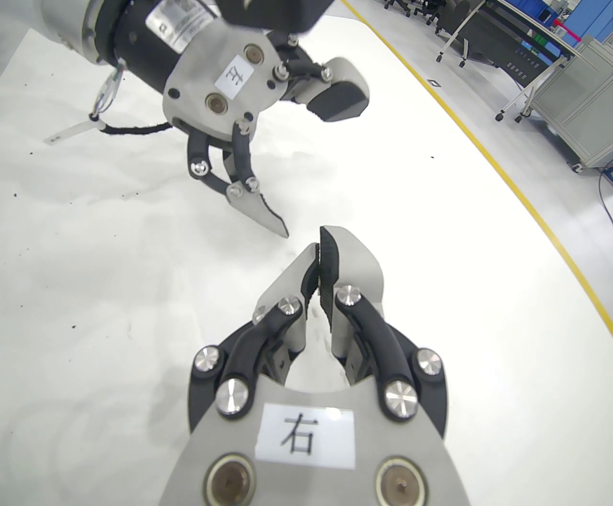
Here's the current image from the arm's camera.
The camera is separated from the spot at pixel (x=229, y=235) by 18.6 centimetres.
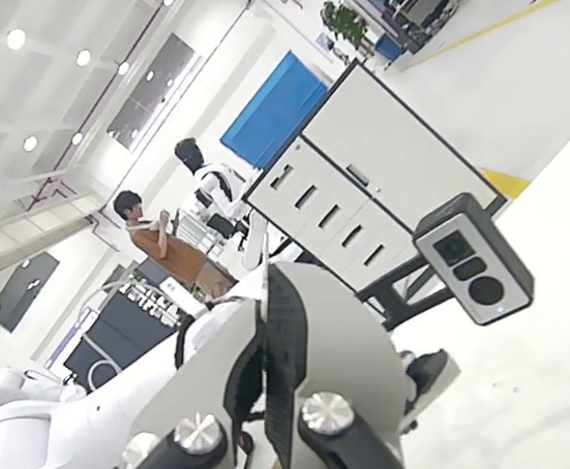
The camera is separated from the spot at pixel (x=195, y=451) by 8.9 centimetres.
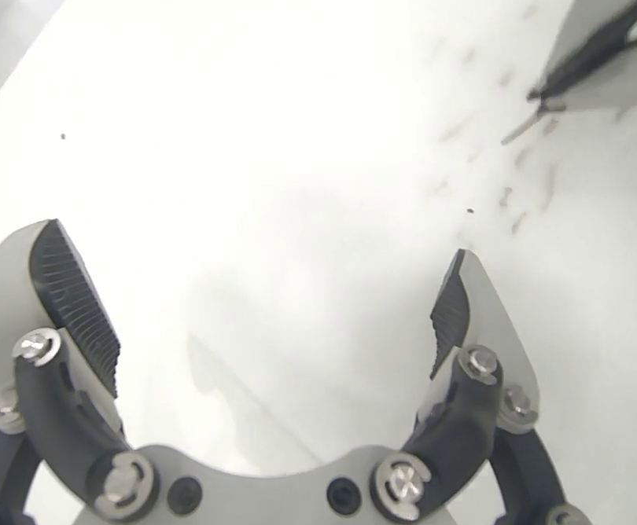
The camera is separated from the spot at pixel (x=620, y=408) by 12.4 centimetres.
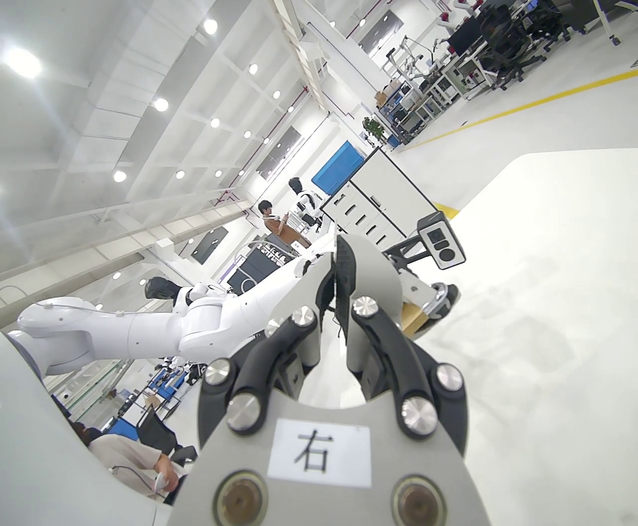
The camera is separated from the spot at pixel (x=502, y=253) by 36.1 centimetres.
